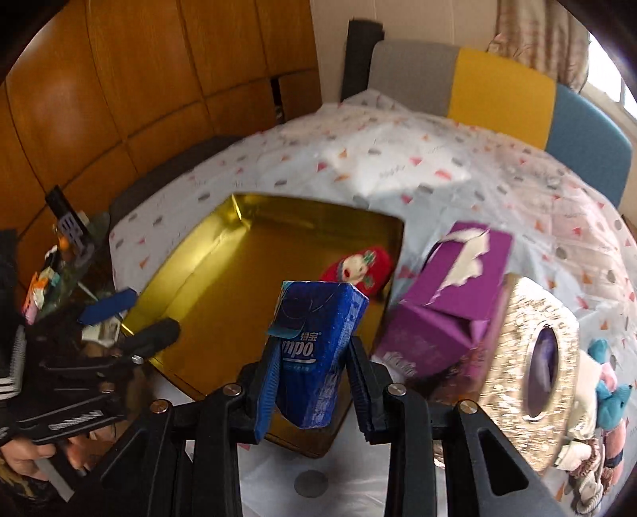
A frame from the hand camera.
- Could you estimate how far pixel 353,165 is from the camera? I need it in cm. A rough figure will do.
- 44 centimeters
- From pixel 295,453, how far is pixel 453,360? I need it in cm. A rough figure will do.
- 16 centimeters
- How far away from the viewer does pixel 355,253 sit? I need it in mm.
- 261 millimeters
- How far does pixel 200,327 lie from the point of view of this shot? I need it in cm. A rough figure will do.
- 28 centimeters
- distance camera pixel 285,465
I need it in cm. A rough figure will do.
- 18 centimeters
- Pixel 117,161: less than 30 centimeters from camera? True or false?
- False
